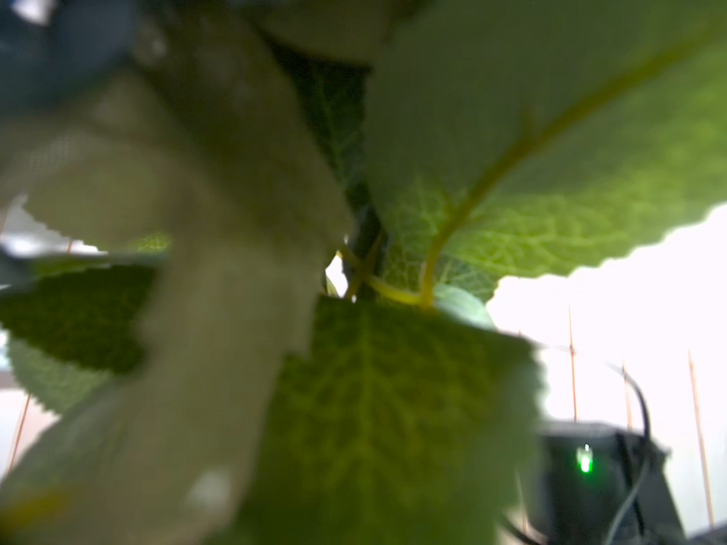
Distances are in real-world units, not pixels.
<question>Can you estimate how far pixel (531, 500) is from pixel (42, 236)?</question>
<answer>Estimated: 26.2cm.</answer>
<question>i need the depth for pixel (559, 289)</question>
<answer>57.8cm or so.</answer>
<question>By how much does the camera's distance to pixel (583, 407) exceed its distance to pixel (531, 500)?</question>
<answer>I'd say 32.7cm.</answer>
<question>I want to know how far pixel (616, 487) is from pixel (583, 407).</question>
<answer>Approximately 40.8cm.</answer>
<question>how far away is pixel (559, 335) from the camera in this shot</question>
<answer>I'd say 56.1cm.</answer>
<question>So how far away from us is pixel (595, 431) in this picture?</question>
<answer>Estimated at 20.4cm.</answer>
